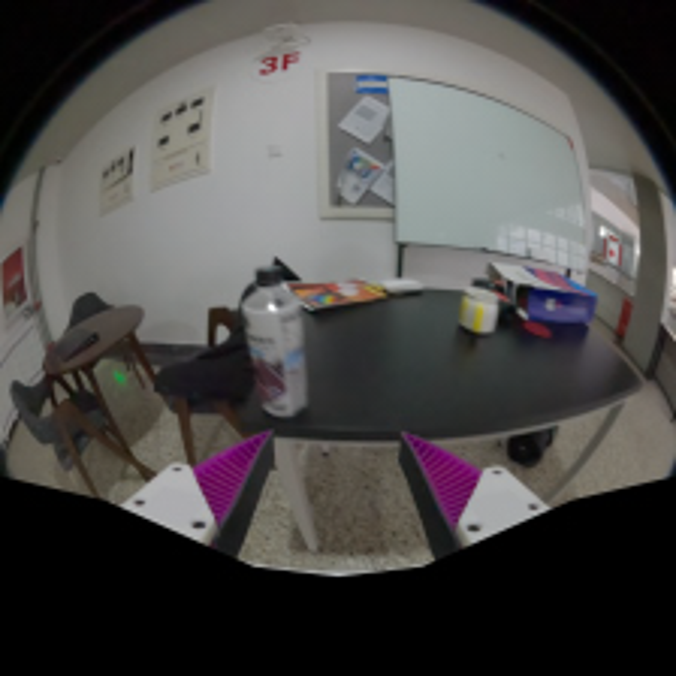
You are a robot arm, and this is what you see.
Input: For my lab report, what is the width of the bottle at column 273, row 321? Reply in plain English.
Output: The width across the bottle at column 273, row 321 works out to 63 millimetres.
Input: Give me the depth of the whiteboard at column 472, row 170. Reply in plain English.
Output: The whiteboard at column 472, row 170 has a depth from the camera of 885 millimetres.
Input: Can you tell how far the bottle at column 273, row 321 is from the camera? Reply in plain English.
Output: In this image, the depth of the bottle at column 273, row 321 is roughly 273 millimetres.
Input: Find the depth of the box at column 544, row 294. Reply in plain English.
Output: Along the camera's viewing axis, the box at column 544, row 294 is 590 millimetres out.
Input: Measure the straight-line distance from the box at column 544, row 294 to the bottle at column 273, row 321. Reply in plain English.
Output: The vector from the box at column 544, row 294 to the bottle at column 273, row 321 has a length of 755 millimetres.
